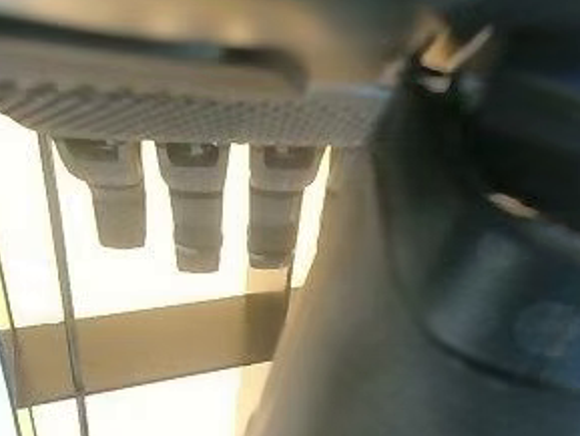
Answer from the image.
Of pixel x=107, y=203 and pixel x=77, y=61, which has the smaller depth?

pixel x=77, y=61

Please report the distance between the lens and pixel x=101, y=133. No need to be exact.

roughly 3 inches

Determine the distance from pixel x=338, y=268 to pixel x=107, y=203. No need to be exact.

roughly 3 inches

Is pixel x=336, y=348 less than 5.6 inches out from the lens?

yes

